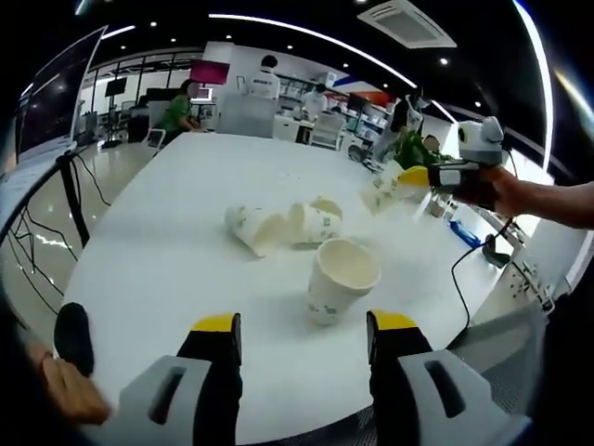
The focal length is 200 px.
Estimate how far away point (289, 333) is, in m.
0.21
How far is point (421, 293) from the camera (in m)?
0.32
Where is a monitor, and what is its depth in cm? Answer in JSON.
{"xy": [207, 72], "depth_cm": 183.9}
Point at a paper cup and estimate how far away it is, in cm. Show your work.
Position in the image: (312, 225)
Edge pixels: (314, 207), (314, 242)
Span in pixels = 242 - 207 = 35 px
Real span ≈ 6.0 cm
Depth = focal length × real span / span in pixels = 200 × 6.0 / 35 = 34.3 cm
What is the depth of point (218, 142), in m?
0.82
